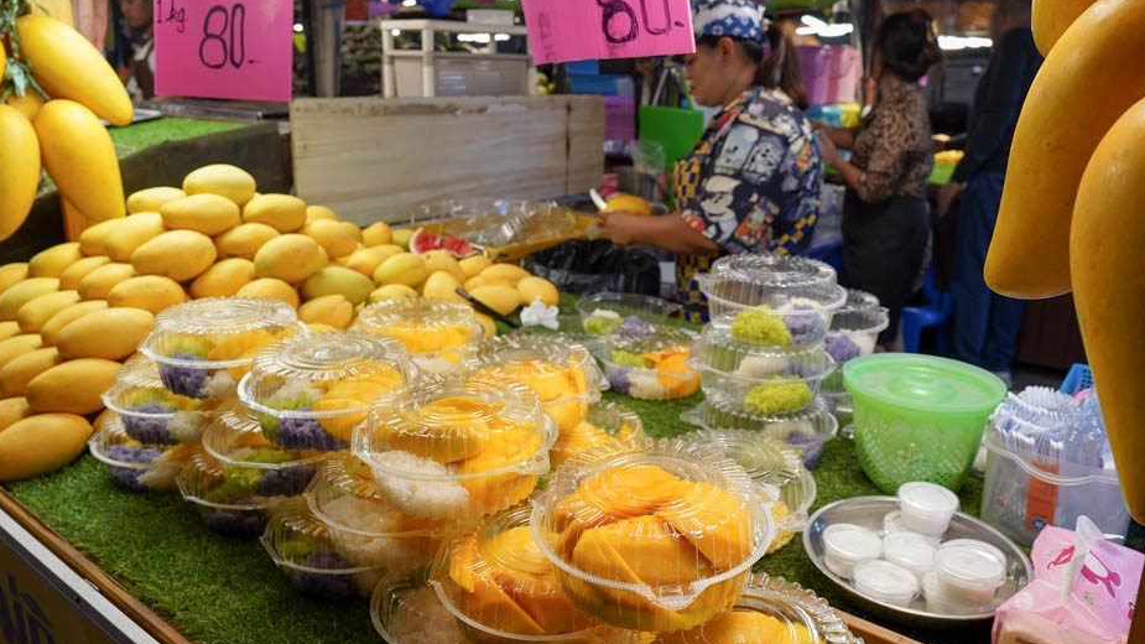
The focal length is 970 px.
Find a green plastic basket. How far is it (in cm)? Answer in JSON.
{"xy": [920, 416], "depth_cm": 107.6}
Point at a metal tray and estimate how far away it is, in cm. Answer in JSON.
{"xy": [957, 530], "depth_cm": 102.0}
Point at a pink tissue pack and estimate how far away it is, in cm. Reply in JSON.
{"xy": [1072, 612], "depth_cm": 83.4}
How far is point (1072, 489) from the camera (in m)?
0.98
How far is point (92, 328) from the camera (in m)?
1.31
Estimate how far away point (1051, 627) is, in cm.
83.0
